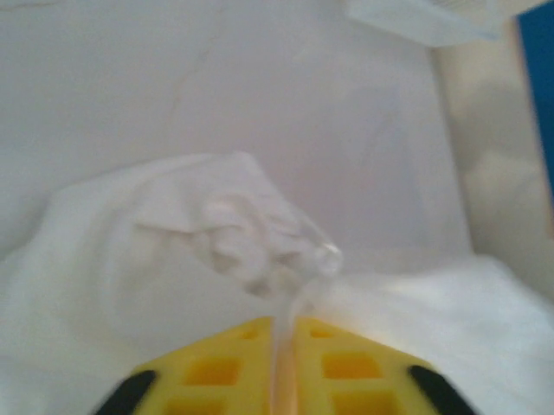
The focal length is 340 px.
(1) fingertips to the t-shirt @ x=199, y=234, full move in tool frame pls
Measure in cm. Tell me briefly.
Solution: You'd move 7.2 cm left, 8.0 cm down and 19.1 cm forward.
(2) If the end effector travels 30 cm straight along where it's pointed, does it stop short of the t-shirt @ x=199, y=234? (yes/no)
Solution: no
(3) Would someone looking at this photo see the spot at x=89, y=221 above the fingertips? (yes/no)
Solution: Yes.
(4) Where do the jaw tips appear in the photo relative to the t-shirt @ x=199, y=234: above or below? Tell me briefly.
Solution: The jaw tips appear below the t-shirt @ x=199, y=234 in the photo.
